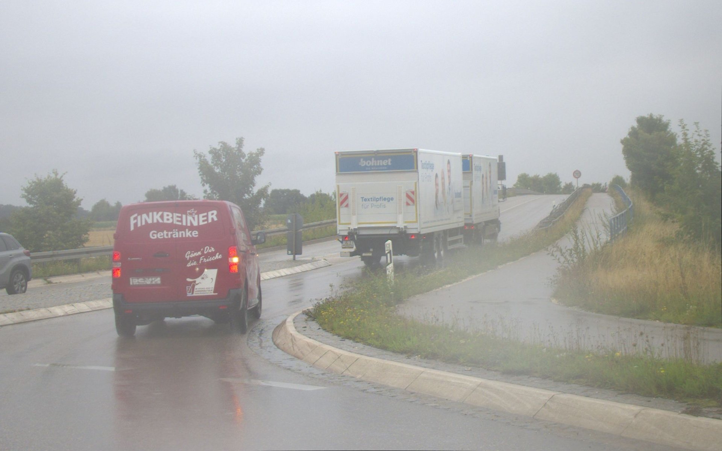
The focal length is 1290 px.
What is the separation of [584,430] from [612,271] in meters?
13.8

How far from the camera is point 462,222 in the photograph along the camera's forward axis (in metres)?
42.6

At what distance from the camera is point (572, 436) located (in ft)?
30.8

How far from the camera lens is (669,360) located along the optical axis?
10.1 metres

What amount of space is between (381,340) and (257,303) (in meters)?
4.54

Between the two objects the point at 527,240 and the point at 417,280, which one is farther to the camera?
the point at 527,240

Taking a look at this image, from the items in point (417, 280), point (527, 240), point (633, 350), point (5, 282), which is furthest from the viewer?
point (527, 240)

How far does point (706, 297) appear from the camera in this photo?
15870mm

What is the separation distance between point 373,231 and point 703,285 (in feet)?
68.0

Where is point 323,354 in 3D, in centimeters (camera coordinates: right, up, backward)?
(-38, -145, -1413)

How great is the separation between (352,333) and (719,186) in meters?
20.3

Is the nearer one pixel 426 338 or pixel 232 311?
pixel 426 338

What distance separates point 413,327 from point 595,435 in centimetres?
650

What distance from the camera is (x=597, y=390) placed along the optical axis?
32.4 ft

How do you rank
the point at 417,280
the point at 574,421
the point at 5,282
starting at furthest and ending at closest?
the point at 5,282
the point at 417,280
the point at 574,421

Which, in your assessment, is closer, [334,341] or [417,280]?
[334,341]

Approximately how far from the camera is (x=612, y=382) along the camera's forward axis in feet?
32.1

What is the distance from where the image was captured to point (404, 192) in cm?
3773

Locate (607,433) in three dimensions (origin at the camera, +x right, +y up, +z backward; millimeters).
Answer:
(1715, -1456, -8880)

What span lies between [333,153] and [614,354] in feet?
90.5

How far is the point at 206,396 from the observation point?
17.3 meters

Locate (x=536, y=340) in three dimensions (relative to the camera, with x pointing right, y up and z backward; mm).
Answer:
(1584, -1059, -11471)

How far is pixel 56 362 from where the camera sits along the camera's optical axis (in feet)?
47.9
